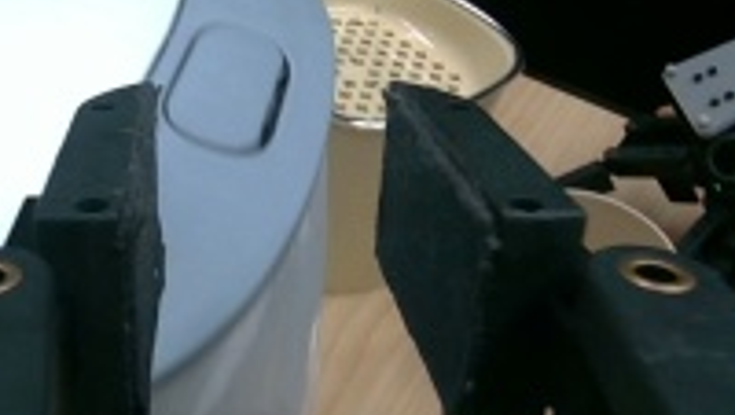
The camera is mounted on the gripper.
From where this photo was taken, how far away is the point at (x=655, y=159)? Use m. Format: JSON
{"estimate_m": 0.504}

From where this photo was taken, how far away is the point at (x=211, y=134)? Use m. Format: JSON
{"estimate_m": 0.146}

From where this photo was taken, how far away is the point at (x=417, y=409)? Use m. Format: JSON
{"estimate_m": 0.413}

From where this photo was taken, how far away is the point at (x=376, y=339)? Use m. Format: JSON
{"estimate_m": 0.439}

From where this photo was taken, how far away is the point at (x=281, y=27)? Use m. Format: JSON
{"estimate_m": 0.177}

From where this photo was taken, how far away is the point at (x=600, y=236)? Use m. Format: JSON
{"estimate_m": 0.441}

